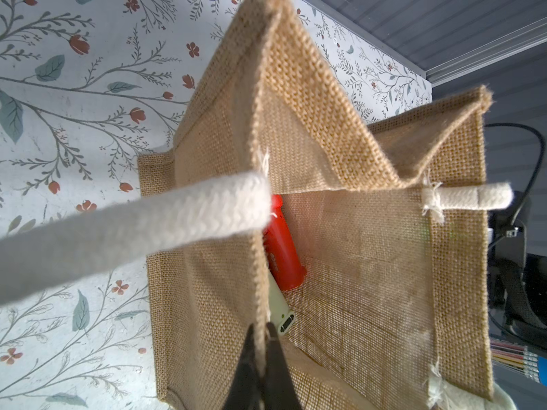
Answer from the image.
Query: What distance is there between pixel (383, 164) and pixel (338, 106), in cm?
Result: 3 centimeters
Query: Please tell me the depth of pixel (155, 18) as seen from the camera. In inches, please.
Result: 10 inches
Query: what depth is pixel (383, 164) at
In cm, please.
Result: 9 centimeters
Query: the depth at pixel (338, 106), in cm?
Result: 8 centimeters
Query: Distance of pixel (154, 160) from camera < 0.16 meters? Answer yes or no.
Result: No
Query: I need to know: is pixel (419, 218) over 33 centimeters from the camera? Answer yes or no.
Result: No
